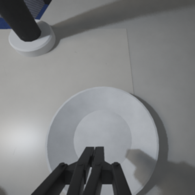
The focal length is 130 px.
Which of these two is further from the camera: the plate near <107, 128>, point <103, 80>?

point <103, 80>

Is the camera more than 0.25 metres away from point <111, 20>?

Yes.

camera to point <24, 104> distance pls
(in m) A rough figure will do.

0.24

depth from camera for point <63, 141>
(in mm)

205

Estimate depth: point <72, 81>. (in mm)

255

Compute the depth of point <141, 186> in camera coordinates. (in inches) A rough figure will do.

6

